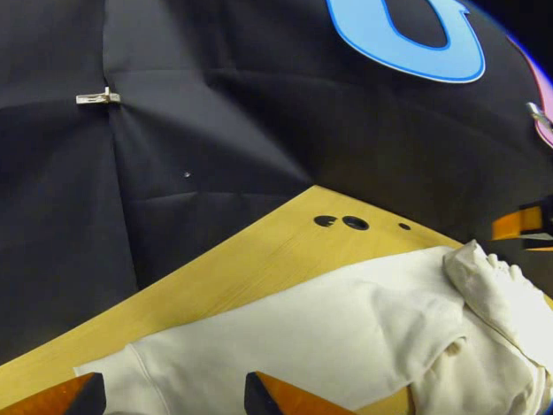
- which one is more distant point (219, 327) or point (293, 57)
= point (293, 57)
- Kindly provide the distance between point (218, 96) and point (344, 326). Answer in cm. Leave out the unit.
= 56.5
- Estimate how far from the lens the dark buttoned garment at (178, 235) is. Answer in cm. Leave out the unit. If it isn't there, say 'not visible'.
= not visible
